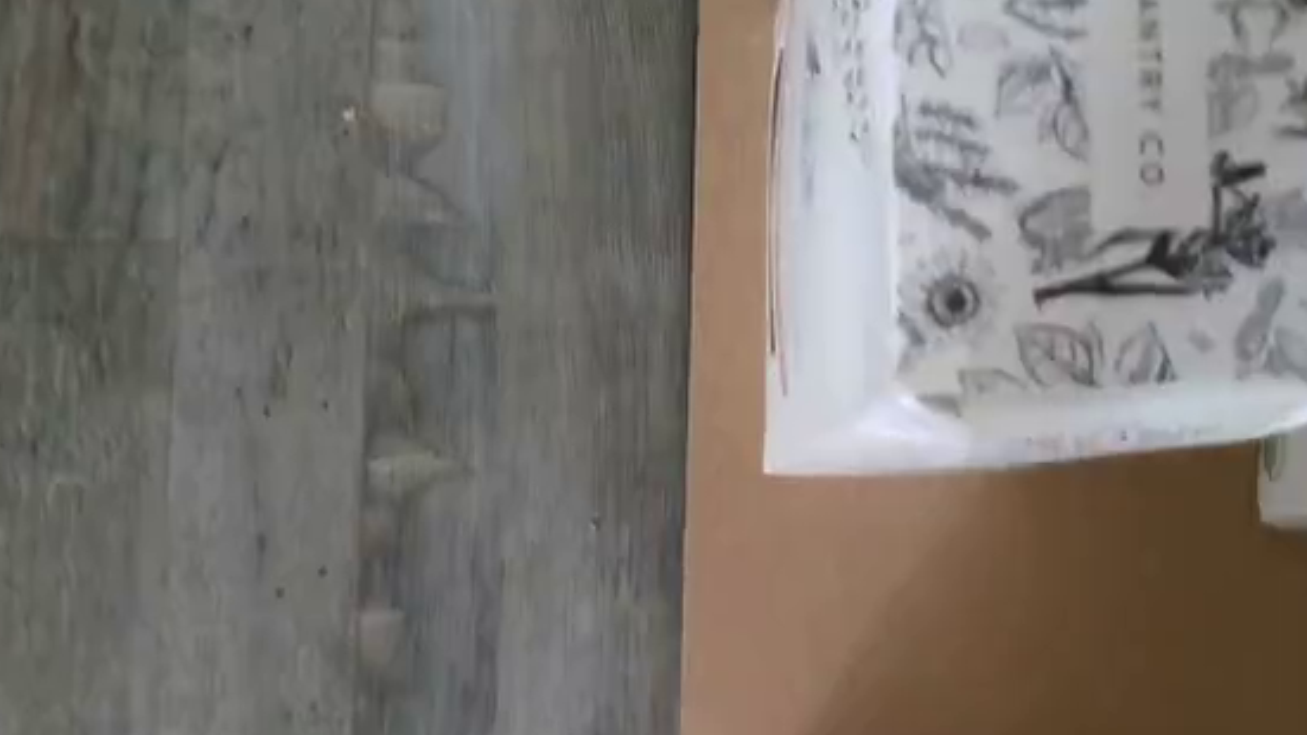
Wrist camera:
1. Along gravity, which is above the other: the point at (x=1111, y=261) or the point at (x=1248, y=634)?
The point at (x=1111, y=261)
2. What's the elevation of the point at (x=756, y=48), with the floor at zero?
Approximately 72 millimeters
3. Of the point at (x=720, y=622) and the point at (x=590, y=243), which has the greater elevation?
The point at (x=720, y=622)
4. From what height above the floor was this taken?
Approximately 427 millimeters
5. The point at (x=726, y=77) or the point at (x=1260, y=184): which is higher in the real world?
The point at (x=1260, y=184)
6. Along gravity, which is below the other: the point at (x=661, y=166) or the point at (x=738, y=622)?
The point at (x=661, y=166)
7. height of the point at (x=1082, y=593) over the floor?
Approximately 75 millimeters
